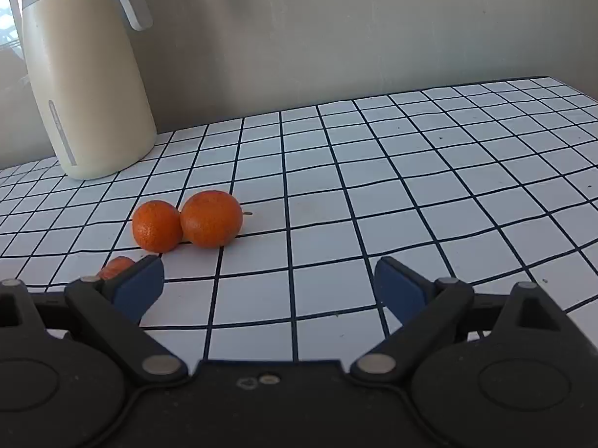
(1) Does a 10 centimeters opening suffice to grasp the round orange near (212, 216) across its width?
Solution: Yep.
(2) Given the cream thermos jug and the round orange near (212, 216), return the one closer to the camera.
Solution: The round orange.
